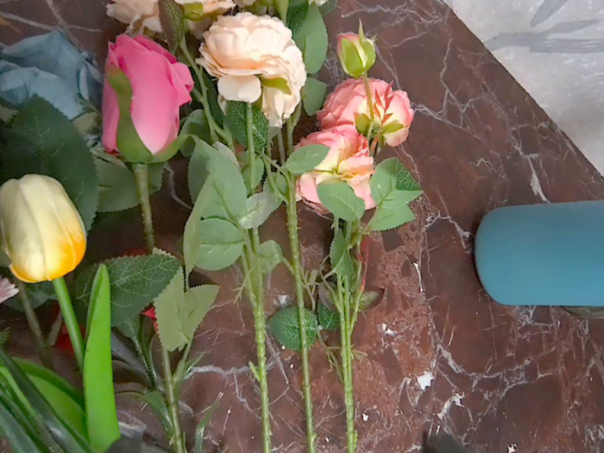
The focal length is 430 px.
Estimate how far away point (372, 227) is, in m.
0.344
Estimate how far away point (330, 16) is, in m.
0.392
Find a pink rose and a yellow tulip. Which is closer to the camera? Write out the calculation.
Pink rose: pixel (365, 103), depth: about 33.4 cm
Yellow tulip: pixel (40, 221), depth: about 18.1 cm
Comparison: 18.1 < 33.4
Closer: yellow tulip
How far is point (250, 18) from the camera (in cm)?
27.1
